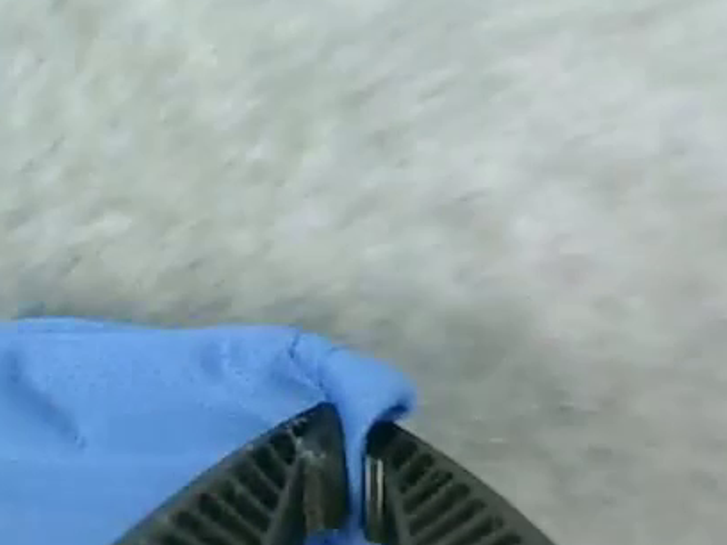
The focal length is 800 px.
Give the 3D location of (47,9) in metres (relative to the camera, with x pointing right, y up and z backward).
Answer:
(-0.079, 0.065, -0.208)

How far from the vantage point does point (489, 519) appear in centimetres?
10.3

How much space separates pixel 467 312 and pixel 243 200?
0.224ft

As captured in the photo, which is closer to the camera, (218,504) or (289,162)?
(218,504)

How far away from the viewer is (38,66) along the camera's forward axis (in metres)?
0.209

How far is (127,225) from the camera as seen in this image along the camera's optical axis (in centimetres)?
21.2

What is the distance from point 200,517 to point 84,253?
12.4 cm

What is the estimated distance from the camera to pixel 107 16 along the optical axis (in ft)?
0.690

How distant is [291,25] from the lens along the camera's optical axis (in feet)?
0.707

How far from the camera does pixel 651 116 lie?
0.746 ft

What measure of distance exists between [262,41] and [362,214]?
0.052 metres

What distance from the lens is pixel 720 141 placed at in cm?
23.0

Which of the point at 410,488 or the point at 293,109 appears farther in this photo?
the point at 293,109

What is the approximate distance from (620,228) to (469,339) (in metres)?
0.054

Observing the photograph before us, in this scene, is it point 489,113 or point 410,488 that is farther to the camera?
point 489,113

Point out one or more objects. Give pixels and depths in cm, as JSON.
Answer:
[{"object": "blue shirt", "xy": [34, 408], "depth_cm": 17.6}]

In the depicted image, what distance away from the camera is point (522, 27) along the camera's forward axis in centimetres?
22.2

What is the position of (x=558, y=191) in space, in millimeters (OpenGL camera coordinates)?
(55, 23, -225)
